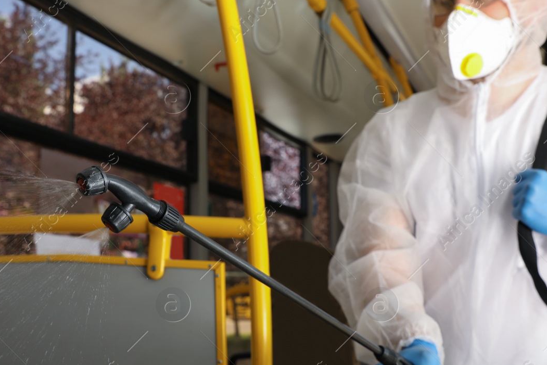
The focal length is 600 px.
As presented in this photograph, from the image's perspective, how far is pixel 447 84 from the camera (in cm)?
153

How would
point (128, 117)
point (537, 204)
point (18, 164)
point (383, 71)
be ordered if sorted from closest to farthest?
1. point (537, 204)
2. point (18, 164)
3. point (128, 117)
4. point (383, 71)

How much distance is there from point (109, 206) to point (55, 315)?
76cm

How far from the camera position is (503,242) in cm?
134

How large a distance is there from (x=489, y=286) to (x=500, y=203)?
189 millimetres

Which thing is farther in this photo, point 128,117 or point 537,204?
point 128,117

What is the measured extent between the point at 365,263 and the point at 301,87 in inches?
93.9

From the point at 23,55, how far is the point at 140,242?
95 centimetres

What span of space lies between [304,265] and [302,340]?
0.27m

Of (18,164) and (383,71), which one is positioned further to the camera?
(383,71)

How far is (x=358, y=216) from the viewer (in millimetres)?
1500

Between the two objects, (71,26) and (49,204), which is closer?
(49,204)

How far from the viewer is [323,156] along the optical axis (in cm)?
583

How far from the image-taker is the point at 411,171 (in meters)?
1.47

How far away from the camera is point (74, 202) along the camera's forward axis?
1930mm

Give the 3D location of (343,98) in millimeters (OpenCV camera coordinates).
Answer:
(478, -572, 4130)

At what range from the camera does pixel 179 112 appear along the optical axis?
382cm

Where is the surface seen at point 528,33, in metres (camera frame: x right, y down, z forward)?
(0.64, -0.37, 1.52)

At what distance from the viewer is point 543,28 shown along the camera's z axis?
1566mm

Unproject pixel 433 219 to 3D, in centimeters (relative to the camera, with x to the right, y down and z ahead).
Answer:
(38, 9, 141)

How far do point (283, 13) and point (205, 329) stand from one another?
6.47 ft

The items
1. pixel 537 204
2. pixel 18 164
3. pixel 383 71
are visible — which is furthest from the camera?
pixel 383 71

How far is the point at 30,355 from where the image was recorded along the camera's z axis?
1332mm
